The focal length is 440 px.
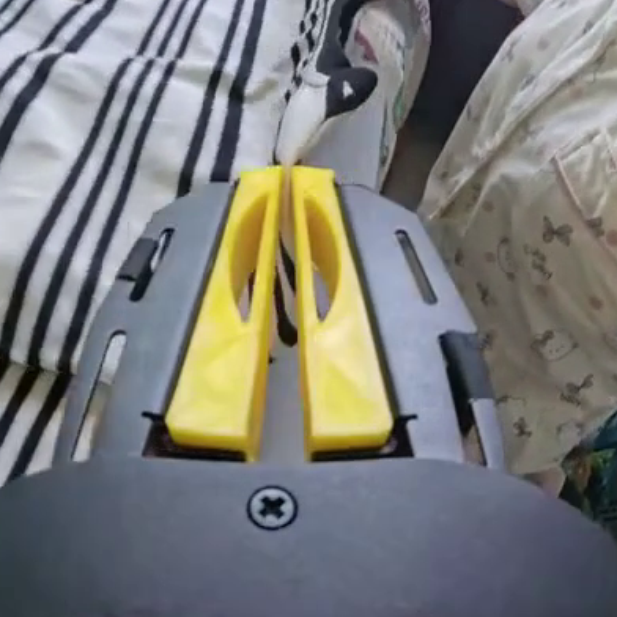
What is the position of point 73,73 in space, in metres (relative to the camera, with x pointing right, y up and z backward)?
(-0.223, 0.206, -0.332)

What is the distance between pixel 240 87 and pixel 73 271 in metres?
0.269

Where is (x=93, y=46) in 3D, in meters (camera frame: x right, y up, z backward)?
(-0.237, 0.269, -0.380)

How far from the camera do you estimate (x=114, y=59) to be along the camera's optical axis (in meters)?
0.358

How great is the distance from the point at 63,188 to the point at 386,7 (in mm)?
699

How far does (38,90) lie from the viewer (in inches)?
12.36

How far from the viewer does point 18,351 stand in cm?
25.9

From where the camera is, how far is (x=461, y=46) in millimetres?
1114

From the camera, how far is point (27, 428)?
0.268 m

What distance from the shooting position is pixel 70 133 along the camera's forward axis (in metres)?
0.318

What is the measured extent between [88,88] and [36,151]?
8.6 cm

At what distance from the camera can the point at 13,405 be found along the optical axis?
0.269 m

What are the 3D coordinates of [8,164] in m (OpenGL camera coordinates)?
(-0.238, 0.098, -0.287)

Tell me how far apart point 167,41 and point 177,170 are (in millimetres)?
212

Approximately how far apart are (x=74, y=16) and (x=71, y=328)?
1.203 ft

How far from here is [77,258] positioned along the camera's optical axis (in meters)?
0.282

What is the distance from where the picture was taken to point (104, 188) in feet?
1.038

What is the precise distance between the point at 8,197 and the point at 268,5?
47.1 centimetres
